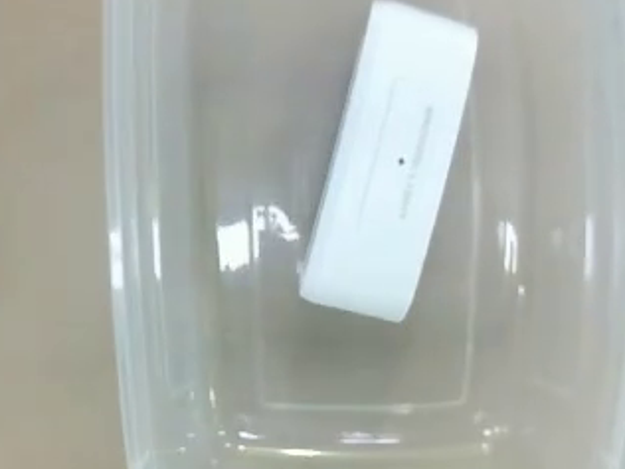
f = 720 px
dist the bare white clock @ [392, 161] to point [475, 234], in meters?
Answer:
About 0.096 m
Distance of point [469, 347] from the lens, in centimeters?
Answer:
About 37.7 cm
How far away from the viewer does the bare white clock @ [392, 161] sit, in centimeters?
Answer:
About 29.9 cm
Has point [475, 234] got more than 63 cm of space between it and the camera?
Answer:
No
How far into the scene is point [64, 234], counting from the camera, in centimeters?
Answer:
About 36.9 cm
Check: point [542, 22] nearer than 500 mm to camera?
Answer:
Yes
